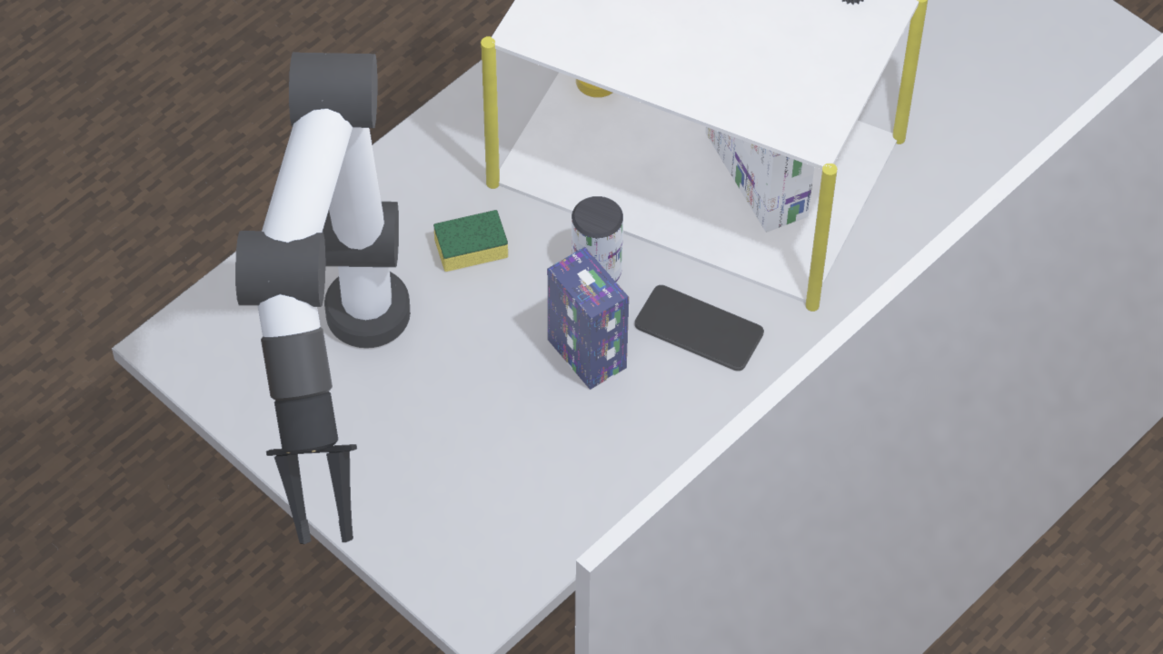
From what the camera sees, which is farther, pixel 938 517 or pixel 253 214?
pixel 253 214

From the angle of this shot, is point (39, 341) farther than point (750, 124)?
Yes

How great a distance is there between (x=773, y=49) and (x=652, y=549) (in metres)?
0.812

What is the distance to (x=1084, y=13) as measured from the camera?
13.032ft

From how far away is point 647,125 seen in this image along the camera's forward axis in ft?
12.620

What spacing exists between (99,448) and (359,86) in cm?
139.5

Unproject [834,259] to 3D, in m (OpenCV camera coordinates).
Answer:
(0.330, -0.088, 3.724)

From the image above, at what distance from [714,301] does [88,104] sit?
145.1 cm

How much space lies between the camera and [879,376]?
3.228 meters

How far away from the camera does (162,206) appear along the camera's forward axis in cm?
459.1

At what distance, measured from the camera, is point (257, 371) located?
11.910 feet

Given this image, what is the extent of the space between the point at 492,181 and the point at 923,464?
0.689m

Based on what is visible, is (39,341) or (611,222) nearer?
(611,222)

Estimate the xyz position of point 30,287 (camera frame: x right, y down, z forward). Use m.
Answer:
(-0.867, -0.062, 4.500)

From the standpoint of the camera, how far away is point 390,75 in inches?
186.81

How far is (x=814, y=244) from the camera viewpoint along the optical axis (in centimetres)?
357.2

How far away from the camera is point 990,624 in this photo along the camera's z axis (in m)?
4.174
